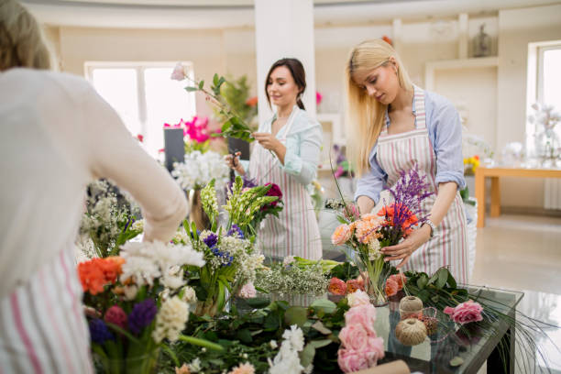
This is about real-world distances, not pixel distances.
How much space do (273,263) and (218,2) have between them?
18.2ft

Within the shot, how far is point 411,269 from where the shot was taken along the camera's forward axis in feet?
6.51

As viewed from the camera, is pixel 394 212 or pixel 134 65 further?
pixel 134 65

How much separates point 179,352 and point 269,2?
9.57 feet

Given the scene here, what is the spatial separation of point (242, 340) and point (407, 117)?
50.8 inches

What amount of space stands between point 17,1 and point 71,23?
7125mm

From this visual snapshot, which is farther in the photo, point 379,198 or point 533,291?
point 533,291

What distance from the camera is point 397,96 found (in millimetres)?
2029

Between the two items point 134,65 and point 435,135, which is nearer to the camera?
point 435,135

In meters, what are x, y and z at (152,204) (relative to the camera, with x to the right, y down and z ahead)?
(-0.24, 0.03, 0.85)

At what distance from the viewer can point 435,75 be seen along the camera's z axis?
7.44 meters

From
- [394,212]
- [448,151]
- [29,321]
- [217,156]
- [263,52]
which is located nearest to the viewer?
[29,321]

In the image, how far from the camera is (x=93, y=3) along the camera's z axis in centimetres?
629

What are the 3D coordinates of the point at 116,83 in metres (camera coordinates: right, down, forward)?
(-2.88, -1.82, 8.16)

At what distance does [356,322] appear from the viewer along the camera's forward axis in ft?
3.43

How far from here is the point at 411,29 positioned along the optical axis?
292 inches

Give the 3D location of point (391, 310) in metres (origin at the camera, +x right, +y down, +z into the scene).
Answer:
(0.33, 0.36, 1.35)

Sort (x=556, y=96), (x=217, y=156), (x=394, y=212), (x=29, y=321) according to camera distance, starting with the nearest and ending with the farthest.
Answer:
(x=29, y=321) < (x=394, y=212) < (x=217, y=156) < (x=556, y=96)

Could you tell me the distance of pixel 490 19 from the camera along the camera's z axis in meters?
7.09

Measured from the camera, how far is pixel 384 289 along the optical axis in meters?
1.47

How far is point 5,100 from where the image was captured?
68cm

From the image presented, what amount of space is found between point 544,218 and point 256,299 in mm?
6808

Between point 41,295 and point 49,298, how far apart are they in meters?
0.01
